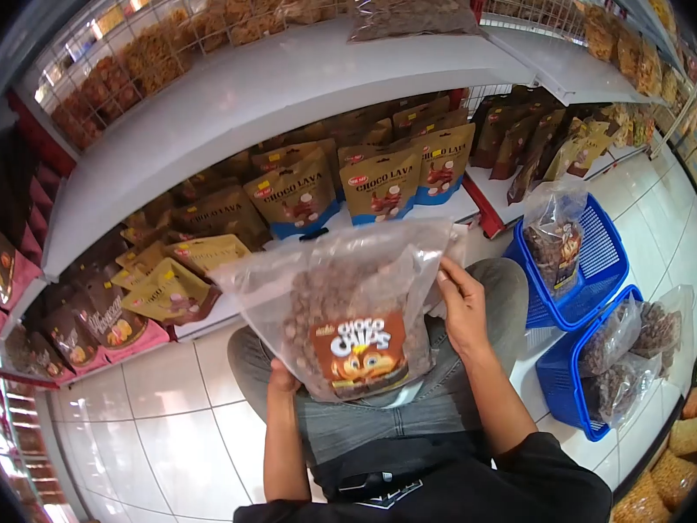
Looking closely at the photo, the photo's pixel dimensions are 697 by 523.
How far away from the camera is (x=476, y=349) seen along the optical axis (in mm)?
341

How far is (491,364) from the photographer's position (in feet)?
1.10

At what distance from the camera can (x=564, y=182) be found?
50.3cm

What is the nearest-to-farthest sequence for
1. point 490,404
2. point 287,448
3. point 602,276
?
point 490,404, point 287,448, point 602,276

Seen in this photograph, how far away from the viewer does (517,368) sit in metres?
0.62

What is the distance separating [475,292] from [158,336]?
2.523ft

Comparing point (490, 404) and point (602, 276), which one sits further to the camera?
point (602, 276)

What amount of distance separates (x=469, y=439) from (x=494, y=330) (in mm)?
218

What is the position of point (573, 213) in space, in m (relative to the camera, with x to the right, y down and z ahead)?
(0.628, -0.133, 0.541)

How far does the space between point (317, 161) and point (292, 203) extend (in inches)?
4.23

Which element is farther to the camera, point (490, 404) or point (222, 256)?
point (222, 256)

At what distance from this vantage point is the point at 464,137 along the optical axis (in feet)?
1.67

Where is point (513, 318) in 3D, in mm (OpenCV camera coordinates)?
(314, 108, 430)

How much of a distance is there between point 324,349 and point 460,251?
9.29 inches

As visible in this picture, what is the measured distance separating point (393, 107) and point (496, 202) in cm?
39.6

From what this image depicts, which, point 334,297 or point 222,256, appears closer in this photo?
point 334,297

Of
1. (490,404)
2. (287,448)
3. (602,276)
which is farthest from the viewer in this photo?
(602,276)

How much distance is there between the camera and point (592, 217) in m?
0.57

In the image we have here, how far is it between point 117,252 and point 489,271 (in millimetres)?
876

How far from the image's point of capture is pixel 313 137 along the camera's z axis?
519 millimetres

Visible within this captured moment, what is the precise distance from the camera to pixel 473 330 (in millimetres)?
338

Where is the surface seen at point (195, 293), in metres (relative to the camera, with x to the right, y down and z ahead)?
(-0.351, 0.073, 0.538)

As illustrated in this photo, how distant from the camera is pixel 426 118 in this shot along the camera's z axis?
0.52 metres
